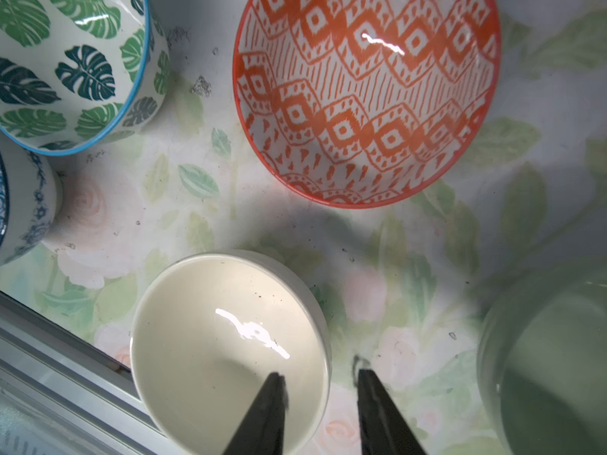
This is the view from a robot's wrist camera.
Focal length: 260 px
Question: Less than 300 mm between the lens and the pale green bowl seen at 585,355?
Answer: yes

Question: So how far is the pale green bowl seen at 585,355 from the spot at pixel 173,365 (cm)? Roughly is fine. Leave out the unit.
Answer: 26

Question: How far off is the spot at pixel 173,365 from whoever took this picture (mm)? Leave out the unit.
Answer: 163

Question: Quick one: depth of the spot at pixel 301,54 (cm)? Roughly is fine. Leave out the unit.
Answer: 15

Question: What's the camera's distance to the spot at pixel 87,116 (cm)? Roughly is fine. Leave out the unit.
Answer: 19

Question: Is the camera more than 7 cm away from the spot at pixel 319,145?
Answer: yes

